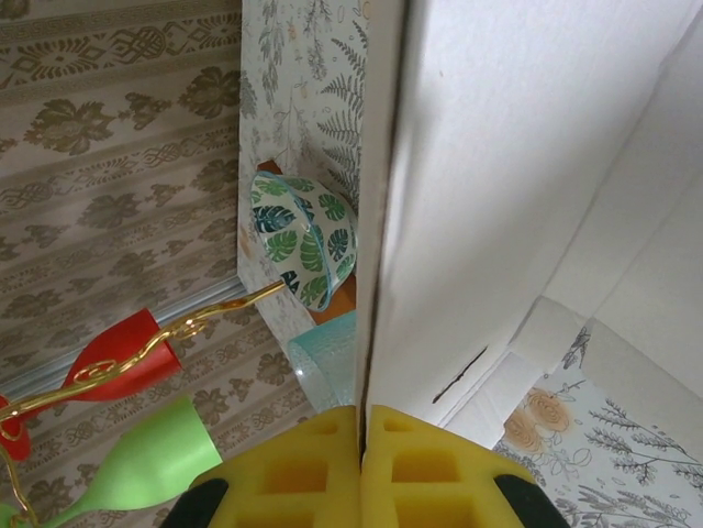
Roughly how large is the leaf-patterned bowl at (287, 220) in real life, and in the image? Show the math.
True size ≈ 9.3 cm
Edges: (277, 175), (340, 283)
Apparent size = √((340 − 277)² + (283 − 175)²) = 125 px
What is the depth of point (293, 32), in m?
0.312
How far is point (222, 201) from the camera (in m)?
0.626
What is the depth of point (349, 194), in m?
0.345
